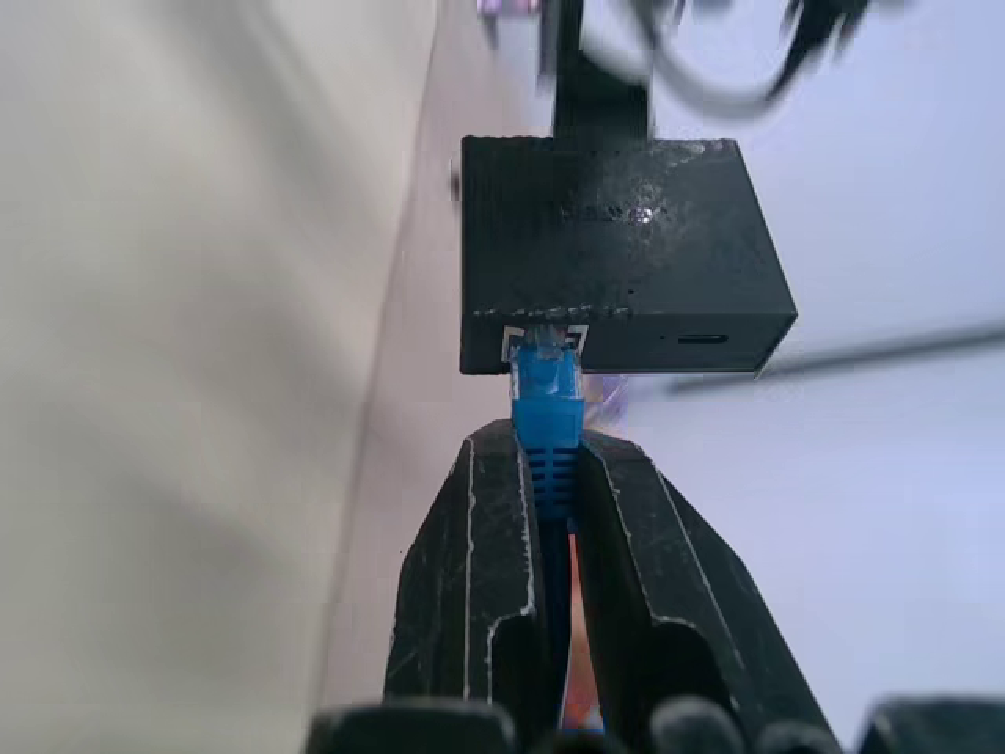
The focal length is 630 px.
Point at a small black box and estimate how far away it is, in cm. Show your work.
Pixel: (633, 242)
Edge pixels: (462, 255), (776, 255)
Size in the image = 776 - 462 = 314 px
Real size ≈ 5.7 cm
Distance = focal length × real size / size in the image = 630 × 5.7 / 314 = 11.4 cm
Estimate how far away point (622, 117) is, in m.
0.153
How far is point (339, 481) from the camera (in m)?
0.274
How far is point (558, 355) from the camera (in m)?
0.100
